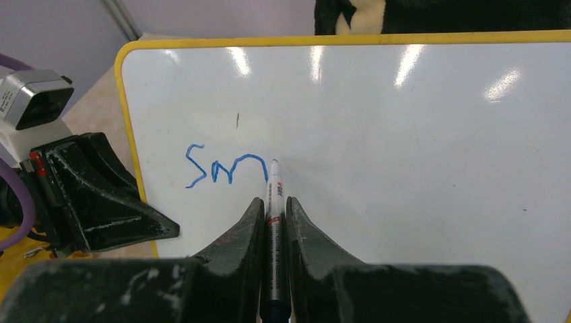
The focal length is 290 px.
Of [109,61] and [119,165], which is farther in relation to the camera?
[109,61]

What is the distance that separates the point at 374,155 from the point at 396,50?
0.218ft

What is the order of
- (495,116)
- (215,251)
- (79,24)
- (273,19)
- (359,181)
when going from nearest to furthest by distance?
(215,251), (495,116), (359,181), (273,19), (79,24)

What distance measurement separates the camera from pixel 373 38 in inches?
6.81

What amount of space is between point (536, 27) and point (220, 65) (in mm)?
215

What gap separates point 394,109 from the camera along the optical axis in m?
0.182

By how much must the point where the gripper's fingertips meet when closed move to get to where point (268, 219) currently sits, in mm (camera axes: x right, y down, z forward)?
(-3, 4, -24)

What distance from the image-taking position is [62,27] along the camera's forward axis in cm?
58.9

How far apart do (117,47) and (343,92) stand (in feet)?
2.381

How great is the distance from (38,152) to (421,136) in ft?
0.936

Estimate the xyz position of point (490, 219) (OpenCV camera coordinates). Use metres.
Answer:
(0.133, 0.037, 0.188)

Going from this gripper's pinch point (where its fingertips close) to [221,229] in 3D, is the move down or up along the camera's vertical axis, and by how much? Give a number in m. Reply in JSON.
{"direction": "down", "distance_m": 0.039}

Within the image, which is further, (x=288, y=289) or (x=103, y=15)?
(x=103, y=15)

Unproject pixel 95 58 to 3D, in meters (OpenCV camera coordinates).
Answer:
(-0.437, -0.241, 0.663)

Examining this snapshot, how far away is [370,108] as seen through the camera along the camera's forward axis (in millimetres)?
186

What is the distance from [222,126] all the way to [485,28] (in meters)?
0.204

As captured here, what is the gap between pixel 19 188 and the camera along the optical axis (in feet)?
0.677

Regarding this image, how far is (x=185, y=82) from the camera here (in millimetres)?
218

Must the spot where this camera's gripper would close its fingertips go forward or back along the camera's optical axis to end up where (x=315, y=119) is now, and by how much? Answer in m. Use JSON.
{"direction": "forward", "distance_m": 0.050}

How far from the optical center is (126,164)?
0.481m

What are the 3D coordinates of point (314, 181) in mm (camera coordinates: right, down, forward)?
(21, 13, 215)

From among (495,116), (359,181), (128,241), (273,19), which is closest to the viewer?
(495,116)

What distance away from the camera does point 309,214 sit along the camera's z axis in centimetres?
22.6

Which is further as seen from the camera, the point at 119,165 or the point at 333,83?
the point at 119,165

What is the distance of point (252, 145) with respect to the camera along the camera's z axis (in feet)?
0.726

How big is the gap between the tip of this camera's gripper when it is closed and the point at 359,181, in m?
0.079

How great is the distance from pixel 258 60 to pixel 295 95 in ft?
0.114
